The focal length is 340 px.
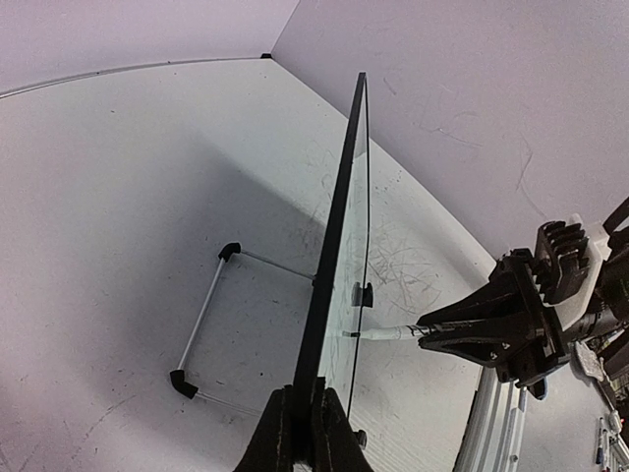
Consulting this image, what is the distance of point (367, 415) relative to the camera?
290 millimetres

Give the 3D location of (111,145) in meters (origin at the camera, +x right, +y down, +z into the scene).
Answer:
(-0.232, -0.101, 0.344)

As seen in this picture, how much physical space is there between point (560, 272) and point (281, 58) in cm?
81.7

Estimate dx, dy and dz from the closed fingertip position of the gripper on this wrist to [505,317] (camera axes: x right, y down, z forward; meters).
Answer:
(0.141, 0.010, 0.110)

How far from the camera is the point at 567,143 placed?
0.511 m

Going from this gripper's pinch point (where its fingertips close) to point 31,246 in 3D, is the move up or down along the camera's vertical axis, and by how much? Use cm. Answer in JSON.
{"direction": "up", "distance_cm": 3.7}

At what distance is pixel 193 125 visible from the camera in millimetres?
438

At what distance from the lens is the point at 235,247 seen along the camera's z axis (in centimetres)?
34.3

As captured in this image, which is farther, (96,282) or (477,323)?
(96,282)

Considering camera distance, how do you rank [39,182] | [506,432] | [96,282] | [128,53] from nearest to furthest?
[96,282], [39,182], [506,432], [128,53]

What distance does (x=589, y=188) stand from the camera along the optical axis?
51.2 cm

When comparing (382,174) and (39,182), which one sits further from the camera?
(382,174)

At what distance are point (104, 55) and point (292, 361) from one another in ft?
1.749

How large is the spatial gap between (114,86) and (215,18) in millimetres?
276

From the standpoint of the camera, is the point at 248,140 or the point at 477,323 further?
the point at 248,140

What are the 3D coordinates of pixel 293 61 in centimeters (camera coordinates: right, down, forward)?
(-3.3, -42.4, 77.1)

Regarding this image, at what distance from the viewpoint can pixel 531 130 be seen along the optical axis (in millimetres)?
547

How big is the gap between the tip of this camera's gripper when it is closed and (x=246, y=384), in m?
0.189

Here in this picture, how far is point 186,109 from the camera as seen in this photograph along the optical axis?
45.5 centimetres

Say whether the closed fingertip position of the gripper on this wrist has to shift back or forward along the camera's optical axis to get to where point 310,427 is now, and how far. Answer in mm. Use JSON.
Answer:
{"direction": "back", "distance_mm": 22}

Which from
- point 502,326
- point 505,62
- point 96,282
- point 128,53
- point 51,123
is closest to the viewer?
point 502,326

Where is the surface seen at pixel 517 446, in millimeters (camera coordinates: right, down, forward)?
(288, 295, 326)

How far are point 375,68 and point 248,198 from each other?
47.9 cm

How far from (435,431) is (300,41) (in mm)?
831

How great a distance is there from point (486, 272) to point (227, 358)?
0.540 metres

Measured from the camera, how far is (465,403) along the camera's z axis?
0.356 meters

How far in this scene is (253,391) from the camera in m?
0.257
